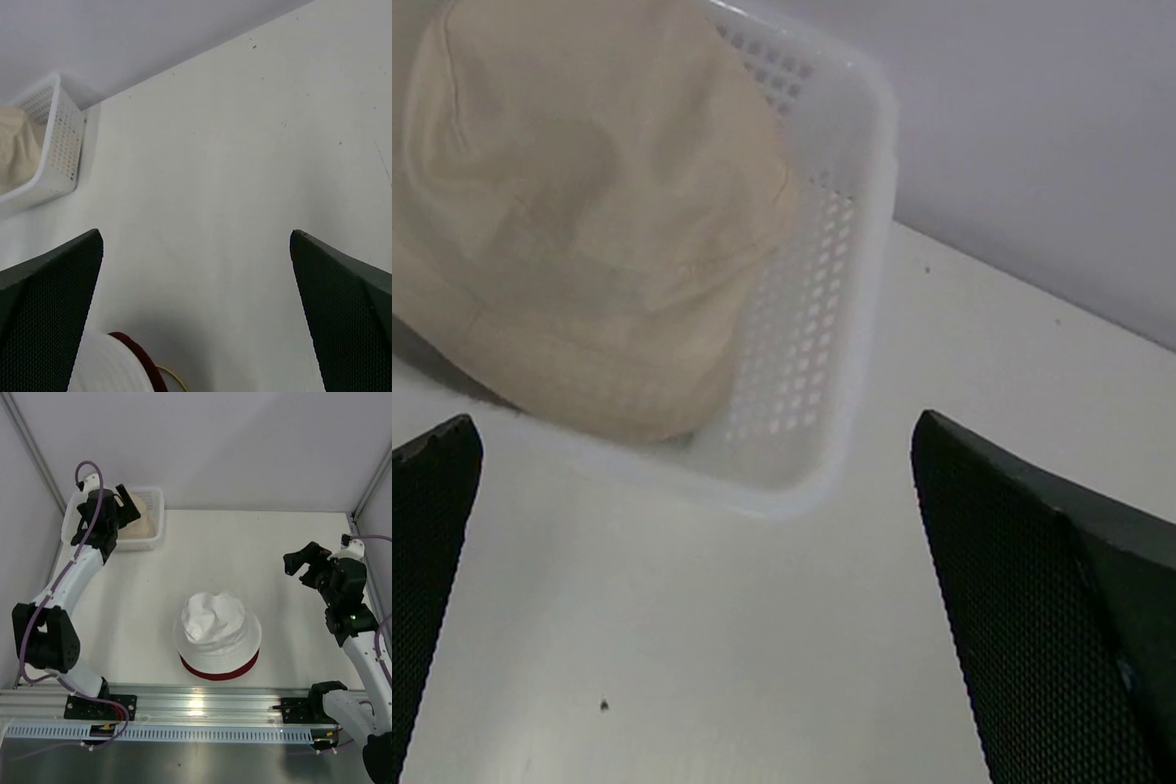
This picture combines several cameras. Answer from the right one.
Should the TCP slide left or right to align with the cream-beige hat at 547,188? The answer is left.
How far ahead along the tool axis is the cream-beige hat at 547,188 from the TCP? 0.136m forward.
